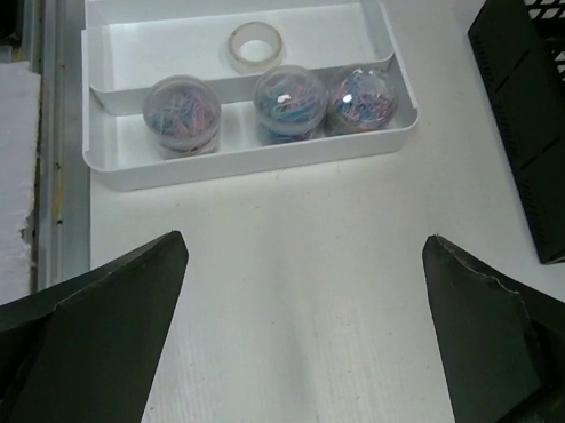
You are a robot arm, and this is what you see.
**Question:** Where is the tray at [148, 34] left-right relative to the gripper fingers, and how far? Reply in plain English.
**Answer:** My estimate is 16.3cm left.

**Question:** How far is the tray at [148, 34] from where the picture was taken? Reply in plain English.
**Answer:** Its depth is about 42.5cm.

